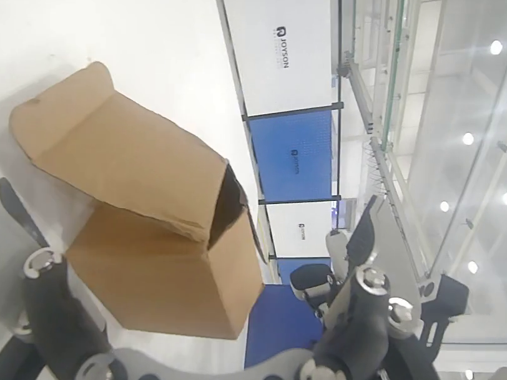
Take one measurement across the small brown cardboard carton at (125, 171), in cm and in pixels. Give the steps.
Actual size ≈ 16.6 cm
Opposite edges: (72, 74), (217, 338)
Size in pixels = √((217 − 72)² + (338 − 74)²) = 301 px
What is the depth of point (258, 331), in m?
0.610
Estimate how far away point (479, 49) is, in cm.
389.3
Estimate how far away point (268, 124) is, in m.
3.395
